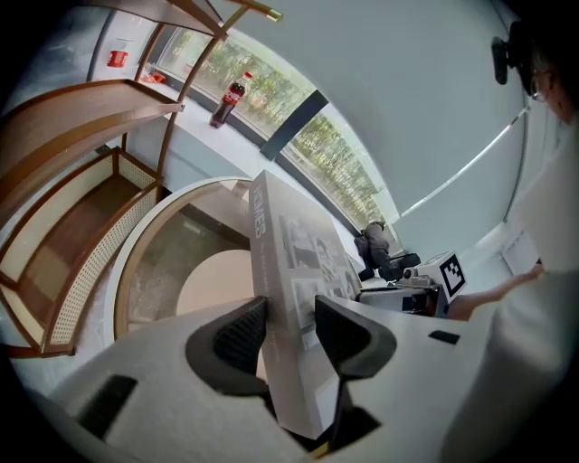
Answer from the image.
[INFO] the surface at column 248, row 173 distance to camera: 429 mm
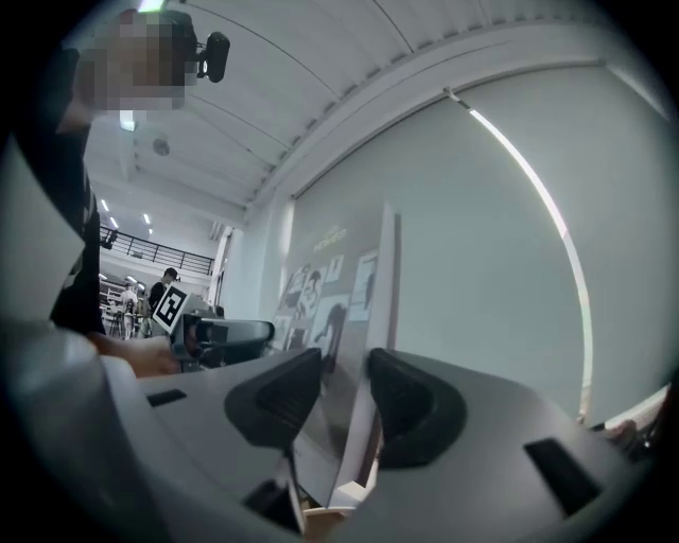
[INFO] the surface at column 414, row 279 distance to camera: 628 mm
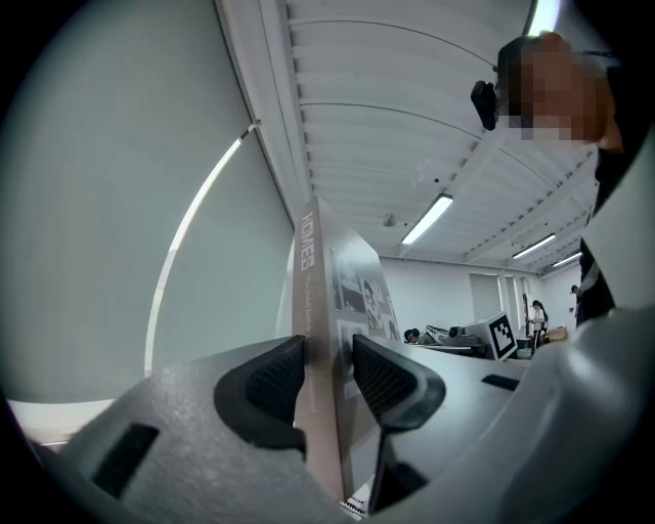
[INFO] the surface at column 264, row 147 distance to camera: 1139 mm
